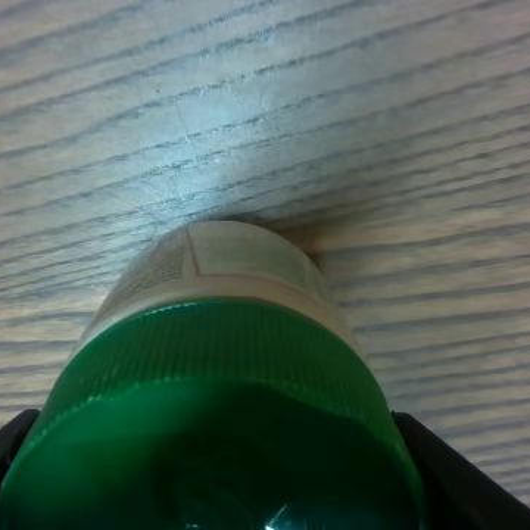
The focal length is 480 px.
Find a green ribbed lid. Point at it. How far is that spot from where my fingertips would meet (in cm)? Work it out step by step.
Where the fingertips would meet: at (227, 438), depth ≈ 9.5 cm
Green ribbed lid: at (214, 426), depth ≈ 6.4 cm
Forward = object depth − fingertip depth = 6.4 − 9.5 = -3.1 cm
Right of the fingertips ≈ -0.2 cm
Down from the fingertips ≈ -1.3 cm
Total distance = √(forward² + right² + down²) = √((-3.1)² + (-0.2)² + (-1.3)²) = 3.4 cm
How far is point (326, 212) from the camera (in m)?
0.147
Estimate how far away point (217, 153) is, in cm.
14.7
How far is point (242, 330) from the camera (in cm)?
7.3
